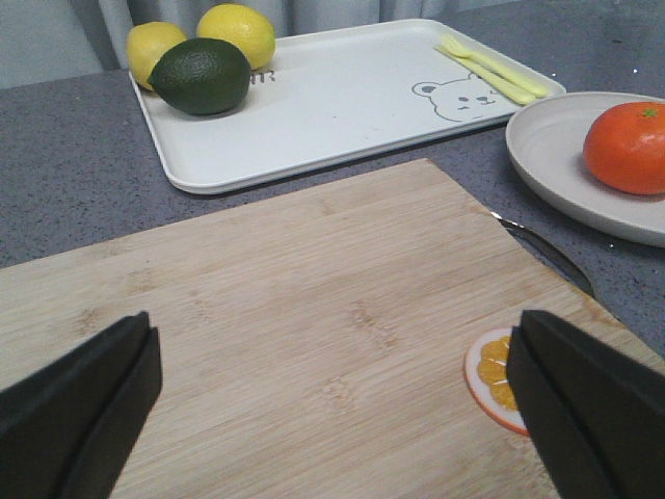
From the viewpoint of this photo, pixel <609, 255> is 0.325 m away.
From the viewpoint of this photo, pixel <469, 76> is 0.537 m away.
From the viewpoint of this photo, pixel <350, 201> is 0.350 m away.
